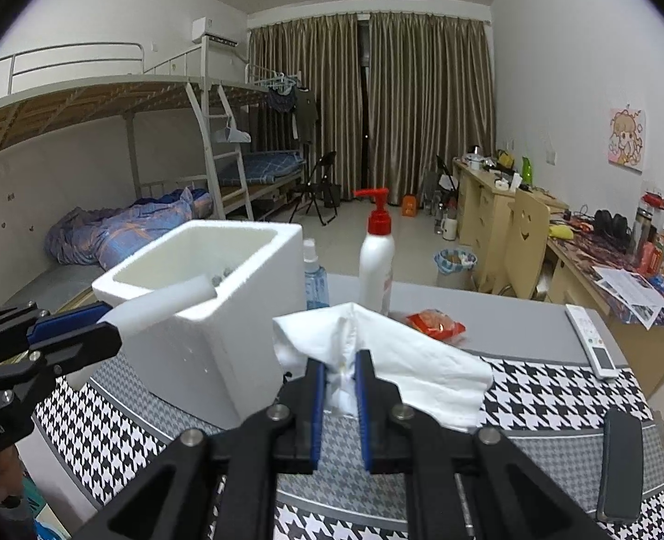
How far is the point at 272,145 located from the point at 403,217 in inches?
82.76

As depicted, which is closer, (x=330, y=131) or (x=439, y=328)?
(x=439, y=328)

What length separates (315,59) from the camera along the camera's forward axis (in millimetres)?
3019

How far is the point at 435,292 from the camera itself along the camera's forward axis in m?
0.475

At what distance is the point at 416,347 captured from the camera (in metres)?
0.119

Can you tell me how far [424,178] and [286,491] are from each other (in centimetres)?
348.7

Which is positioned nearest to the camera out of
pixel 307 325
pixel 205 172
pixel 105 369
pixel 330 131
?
pixel 307 325

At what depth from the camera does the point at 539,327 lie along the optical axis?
1.227 ft

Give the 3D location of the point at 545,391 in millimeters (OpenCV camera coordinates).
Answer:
(273, 152, 263)

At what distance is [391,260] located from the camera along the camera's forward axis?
0.329 metres

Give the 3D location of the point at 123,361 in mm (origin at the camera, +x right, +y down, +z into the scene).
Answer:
(-314, 131, 325)

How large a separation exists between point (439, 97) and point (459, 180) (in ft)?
3.940

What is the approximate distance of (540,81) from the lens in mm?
1447

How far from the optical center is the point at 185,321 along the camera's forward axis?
0.560 feet

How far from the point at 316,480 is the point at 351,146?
3.787 metres

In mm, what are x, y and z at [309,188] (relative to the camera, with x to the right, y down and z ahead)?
(-251, -920, 3104)

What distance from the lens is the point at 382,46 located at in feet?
8.998

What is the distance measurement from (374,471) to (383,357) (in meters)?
0.057

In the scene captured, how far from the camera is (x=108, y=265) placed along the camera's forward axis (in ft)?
3.668

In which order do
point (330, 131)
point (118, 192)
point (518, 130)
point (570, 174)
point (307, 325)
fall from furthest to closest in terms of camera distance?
point (330, 131)
point (518, 130)
point (118, 192)
point (570, 174)
point (307, 325)

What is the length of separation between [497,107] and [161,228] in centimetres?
369.2

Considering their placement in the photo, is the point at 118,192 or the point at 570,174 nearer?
the point at 570,174

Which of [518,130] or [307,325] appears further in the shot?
[518,130]
